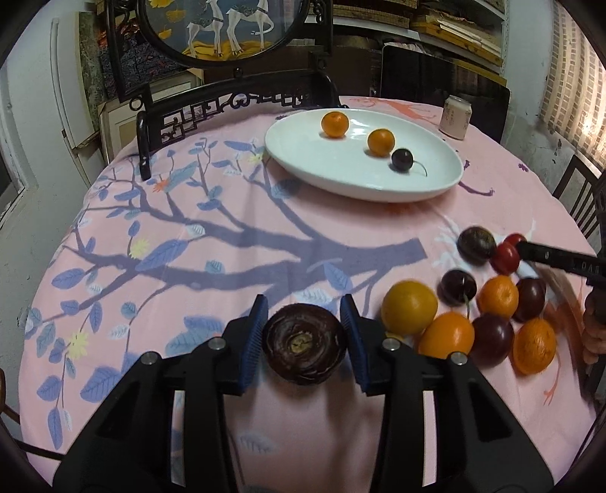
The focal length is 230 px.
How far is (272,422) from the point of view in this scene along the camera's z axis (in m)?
0.101

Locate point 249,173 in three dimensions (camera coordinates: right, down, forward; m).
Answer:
(-0.063, -0.078, 0.259)

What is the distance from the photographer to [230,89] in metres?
0.327

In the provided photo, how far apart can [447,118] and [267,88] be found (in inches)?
14.79

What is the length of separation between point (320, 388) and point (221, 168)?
261mm

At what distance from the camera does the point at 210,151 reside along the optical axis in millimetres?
302

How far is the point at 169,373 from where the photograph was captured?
6.2 centimetres

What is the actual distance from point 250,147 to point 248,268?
20.9 cm

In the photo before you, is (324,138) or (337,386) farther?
(324,138)

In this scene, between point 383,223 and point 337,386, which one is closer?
point 337,386

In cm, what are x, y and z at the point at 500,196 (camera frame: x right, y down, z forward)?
(29.9, -6.7, 25.3)

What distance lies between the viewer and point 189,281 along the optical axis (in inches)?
6.48

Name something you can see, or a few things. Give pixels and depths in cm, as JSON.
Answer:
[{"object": "dark ribbed round fruit", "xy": [303, 343], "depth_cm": 9.6}]

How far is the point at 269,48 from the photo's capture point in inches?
12.04

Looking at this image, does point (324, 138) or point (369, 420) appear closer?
point (369, 420)

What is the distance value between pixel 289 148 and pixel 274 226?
13.4cm

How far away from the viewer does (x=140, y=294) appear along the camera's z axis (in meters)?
0.154

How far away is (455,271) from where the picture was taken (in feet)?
0.484
